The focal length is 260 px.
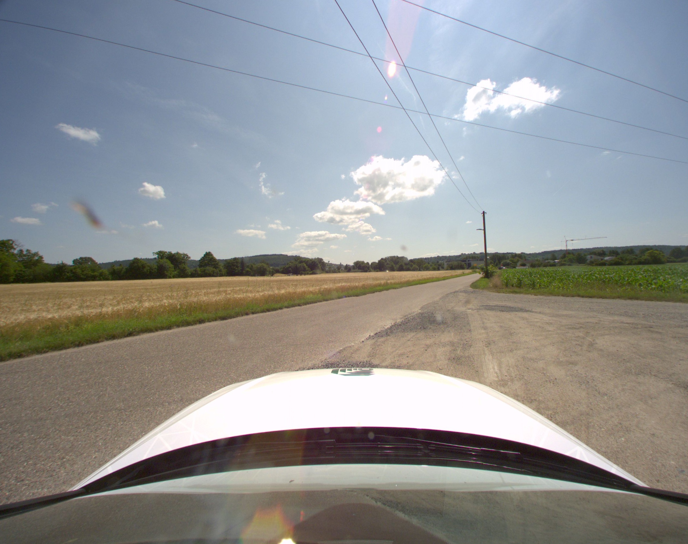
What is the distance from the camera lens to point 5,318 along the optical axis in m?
6.45

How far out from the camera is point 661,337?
515 centimetres

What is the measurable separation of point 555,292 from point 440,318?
886cm

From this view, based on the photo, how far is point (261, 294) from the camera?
11271 mm

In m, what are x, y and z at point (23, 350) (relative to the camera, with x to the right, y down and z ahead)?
(-5.87, 1.43, 4.64)

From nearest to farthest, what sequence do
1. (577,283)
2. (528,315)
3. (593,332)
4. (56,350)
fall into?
1. (56,350)
2. (593,332)
3. (528,315)
4. (577,283)

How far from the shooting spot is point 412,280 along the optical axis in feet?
92.8

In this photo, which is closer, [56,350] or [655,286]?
[56,350]

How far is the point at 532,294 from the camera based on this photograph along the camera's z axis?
12990 millimetres

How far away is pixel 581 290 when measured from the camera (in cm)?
1268

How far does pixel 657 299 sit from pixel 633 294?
28.4 inches

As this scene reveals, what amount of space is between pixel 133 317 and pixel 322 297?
7114 millimetres

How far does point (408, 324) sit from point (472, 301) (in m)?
5.80

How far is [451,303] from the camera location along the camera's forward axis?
10.8 meters

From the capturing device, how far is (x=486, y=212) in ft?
103

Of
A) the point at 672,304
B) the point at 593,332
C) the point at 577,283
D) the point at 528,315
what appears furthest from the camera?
the point at 577,283

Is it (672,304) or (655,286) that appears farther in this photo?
(655,286)

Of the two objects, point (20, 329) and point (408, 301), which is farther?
point (408, 301)

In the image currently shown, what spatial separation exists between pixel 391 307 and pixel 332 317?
2890 mm

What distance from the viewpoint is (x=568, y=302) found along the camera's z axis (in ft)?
33.2

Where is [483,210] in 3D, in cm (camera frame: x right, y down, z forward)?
(1652, -721, 3149)

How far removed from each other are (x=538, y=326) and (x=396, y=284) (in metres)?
18.0

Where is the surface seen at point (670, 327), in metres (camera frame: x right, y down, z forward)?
(7.34, 1.29, 5.88)
